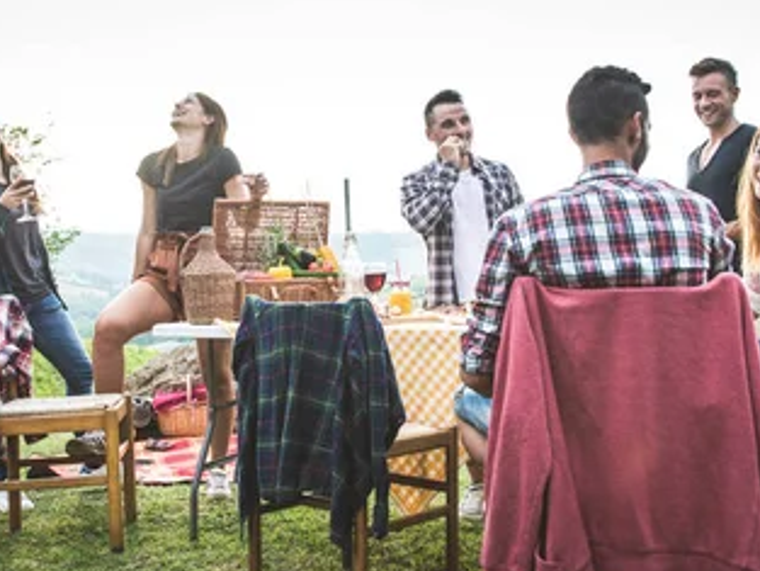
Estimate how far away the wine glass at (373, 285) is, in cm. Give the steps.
Edge pixels: (378, 262), (378, 313)
True size ~ 20.7 cm
Size in pixels = 313 - 262 = 51 px
Focal length ~ 910 px
Distance = focal length * true size / size in pixels = 910 * 20.7 / 51 = 369.4 cm
